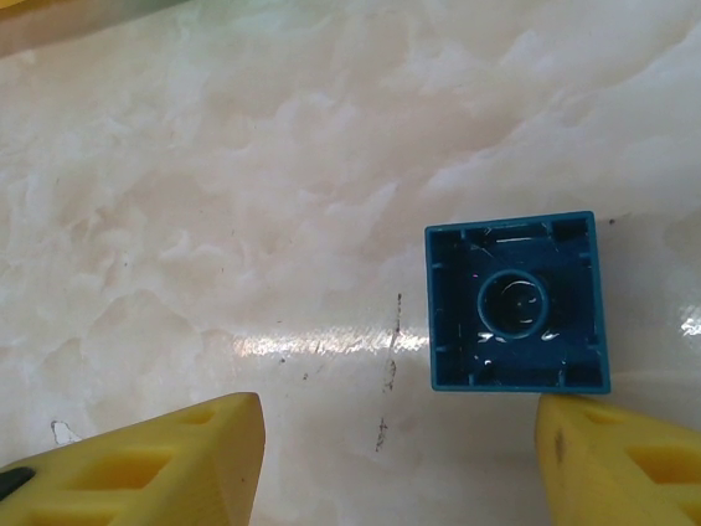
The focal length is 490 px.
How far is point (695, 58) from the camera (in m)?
0.104
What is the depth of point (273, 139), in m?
0.143
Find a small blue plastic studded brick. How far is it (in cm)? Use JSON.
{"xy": [514, 284], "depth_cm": 9.7}
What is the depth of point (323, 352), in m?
0.127
